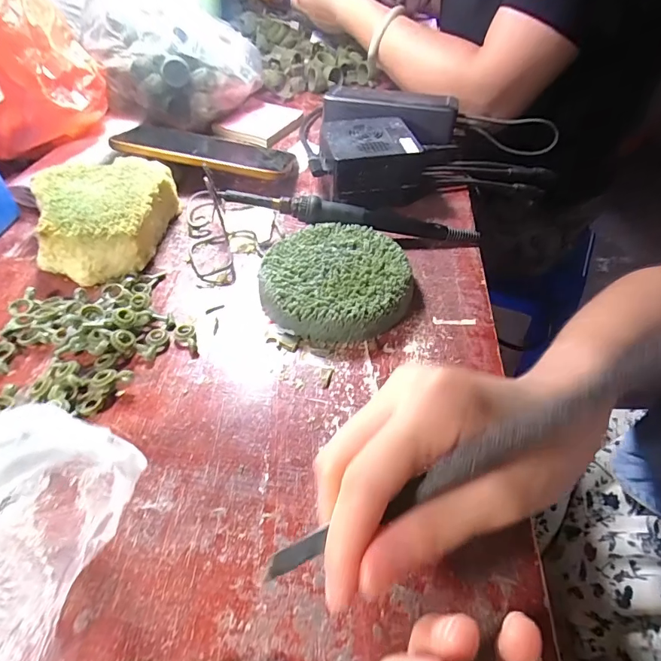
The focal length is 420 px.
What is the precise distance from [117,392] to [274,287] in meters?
0.112

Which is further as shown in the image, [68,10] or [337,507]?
[68,10]

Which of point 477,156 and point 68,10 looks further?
point 68,10

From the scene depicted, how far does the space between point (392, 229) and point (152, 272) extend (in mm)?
189

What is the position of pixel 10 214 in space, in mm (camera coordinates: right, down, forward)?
(-270, -98, 358)

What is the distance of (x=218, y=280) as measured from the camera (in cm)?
31.3

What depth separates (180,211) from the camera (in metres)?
0.372

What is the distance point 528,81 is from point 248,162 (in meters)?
0.303

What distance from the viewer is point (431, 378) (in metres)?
0.146

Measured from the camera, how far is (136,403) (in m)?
0.243

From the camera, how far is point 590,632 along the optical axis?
0.301 metres

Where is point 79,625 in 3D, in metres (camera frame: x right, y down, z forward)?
(-0.102, 0.120, 0.172)

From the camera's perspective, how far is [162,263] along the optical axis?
0.327 m

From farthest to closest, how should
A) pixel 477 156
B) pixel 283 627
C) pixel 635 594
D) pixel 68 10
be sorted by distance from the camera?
pixel 68 10 > pixel 477 156 > pixel 635 594 > pixel 283 627

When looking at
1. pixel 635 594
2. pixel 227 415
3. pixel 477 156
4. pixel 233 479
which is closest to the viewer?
pixel 233 479

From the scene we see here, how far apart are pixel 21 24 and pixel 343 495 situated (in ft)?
1.329

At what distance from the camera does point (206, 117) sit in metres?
0.456

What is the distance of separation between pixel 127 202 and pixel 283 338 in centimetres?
15.6

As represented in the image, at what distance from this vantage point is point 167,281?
31.3cm

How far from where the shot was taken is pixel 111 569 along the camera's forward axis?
186 mm

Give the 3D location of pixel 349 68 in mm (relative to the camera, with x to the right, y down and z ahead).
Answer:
(26, -358, 577)

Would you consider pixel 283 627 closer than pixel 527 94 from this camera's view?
Yes

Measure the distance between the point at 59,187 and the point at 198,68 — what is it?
0.642ft
